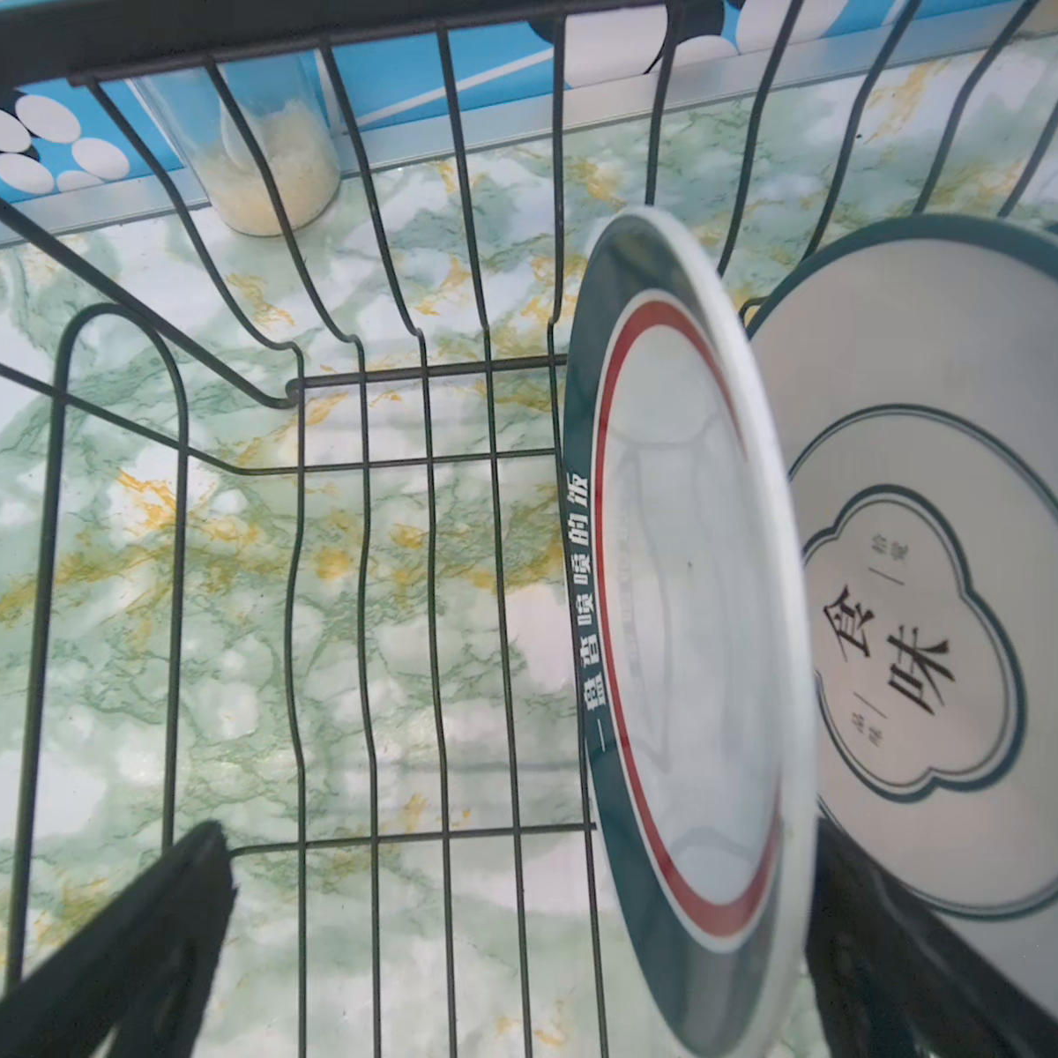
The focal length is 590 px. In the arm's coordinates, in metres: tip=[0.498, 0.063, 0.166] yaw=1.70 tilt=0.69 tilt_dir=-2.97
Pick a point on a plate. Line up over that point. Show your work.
Plate: pixel (1052, 519)
Going straight down, the gripper lands at: (511, 741)
Gap right in the picture ~ 0.103 m
Gap up in the picture ~ 0.052 m
Picture right, in the arm's axes = (cos(yaw), sin(yaw)) = (cos(1.70), sin(1.70)) = (-0.129, 0.992)
Picture up, in the arm's axes = (-sin(yaw), cos(yaw)) = (-0.992, -0.129)
Move = gap right * picture right + gap up * picture up = 0.103 * (-0.129, 0.992) + 0.052 * (-0.992, -0.129) = (-0.065, 0.095) m
Goal = tip + move = (0.498, 0.063) + (-0.065, 0.095) = (0.433, 0.158) m
Distance to move = sqrt((-0.065)**2 + 0.095**2) = 0.115 m
Lined up to begin with (within 0.02 m)? 0.115 >= 0.02, so no
